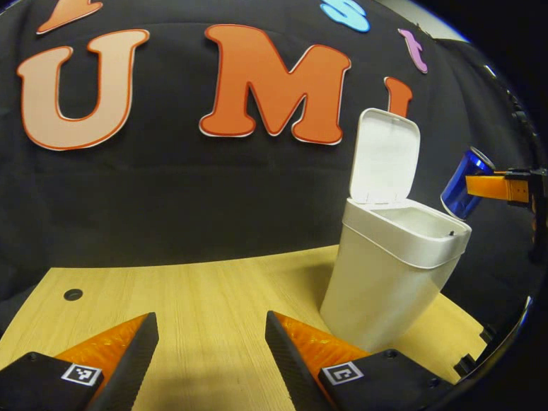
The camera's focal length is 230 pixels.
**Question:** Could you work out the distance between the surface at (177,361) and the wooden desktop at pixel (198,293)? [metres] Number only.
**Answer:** 0.201

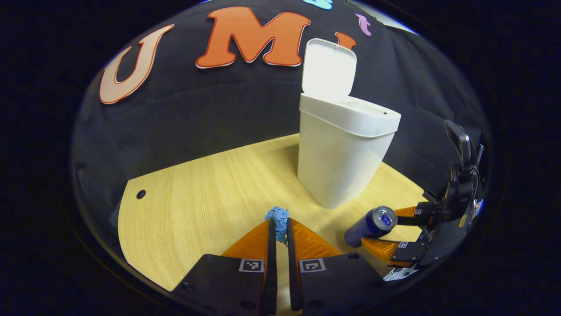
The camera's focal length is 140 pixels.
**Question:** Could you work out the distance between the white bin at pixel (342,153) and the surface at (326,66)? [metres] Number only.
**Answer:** 0.270

